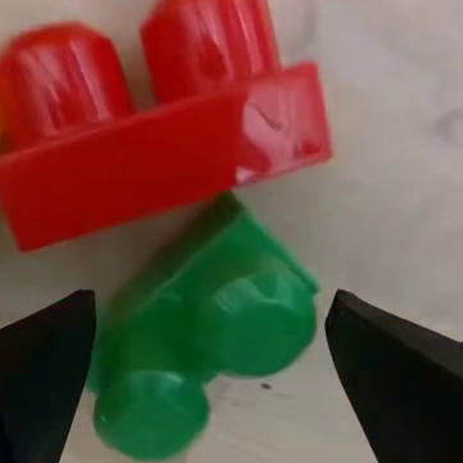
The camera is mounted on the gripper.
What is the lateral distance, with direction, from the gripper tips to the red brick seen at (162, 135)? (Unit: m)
0.013m left.
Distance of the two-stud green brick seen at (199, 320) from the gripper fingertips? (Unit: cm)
1.8cm.
